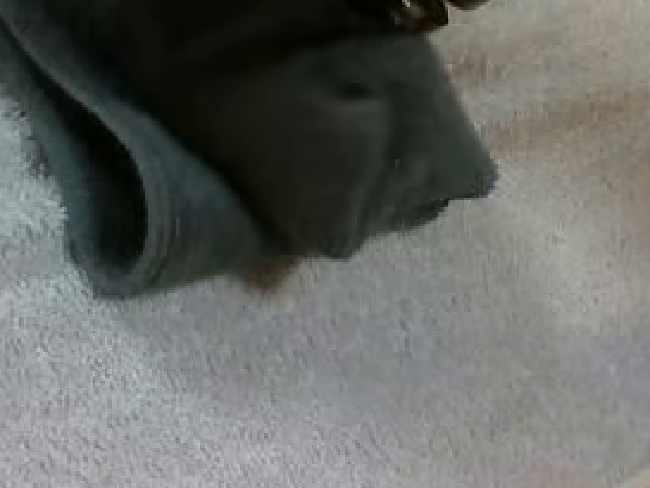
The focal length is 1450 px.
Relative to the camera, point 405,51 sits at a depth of 378mm.
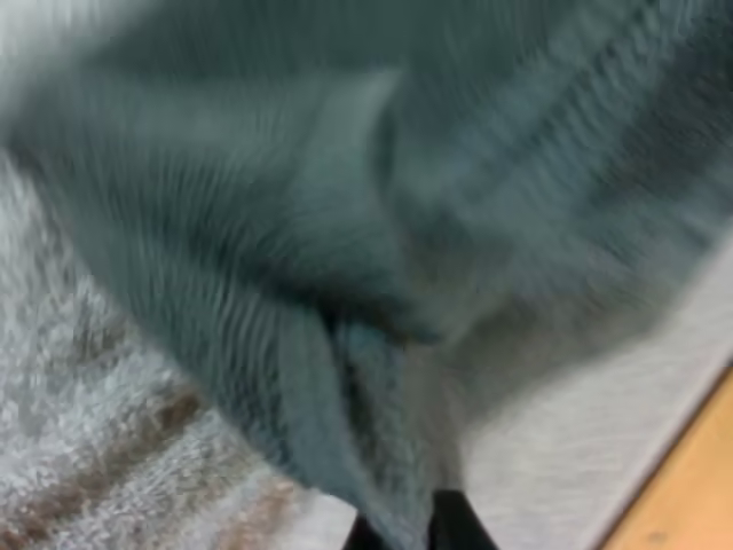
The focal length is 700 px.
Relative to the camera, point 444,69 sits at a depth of 144mm.
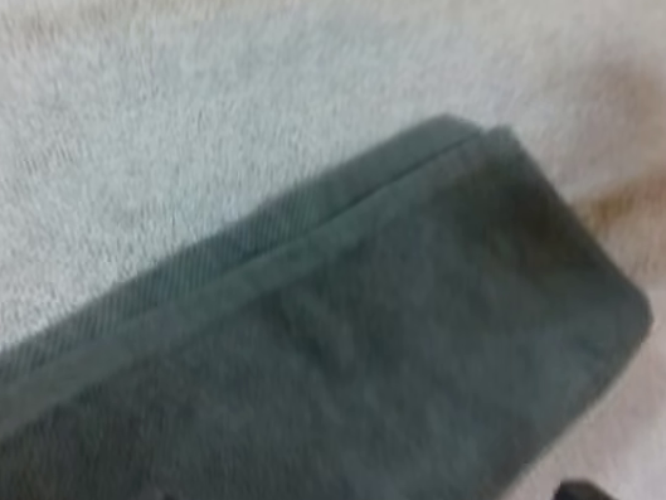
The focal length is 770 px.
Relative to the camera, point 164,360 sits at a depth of 235mm.
